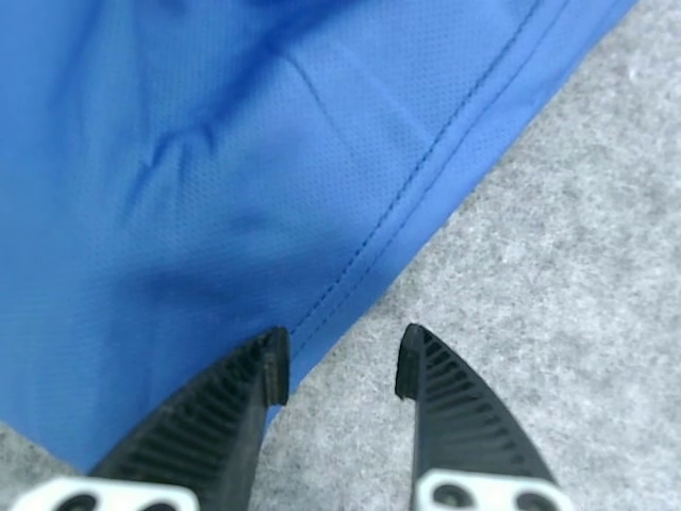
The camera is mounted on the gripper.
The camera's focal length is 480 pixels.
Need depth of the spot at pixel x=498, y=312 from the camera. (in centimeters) 14.0 cm
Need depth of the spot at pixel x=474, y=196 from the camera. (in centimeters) 14.0 cm
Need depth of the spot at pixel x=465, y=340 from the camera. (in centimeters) 14.2 cm
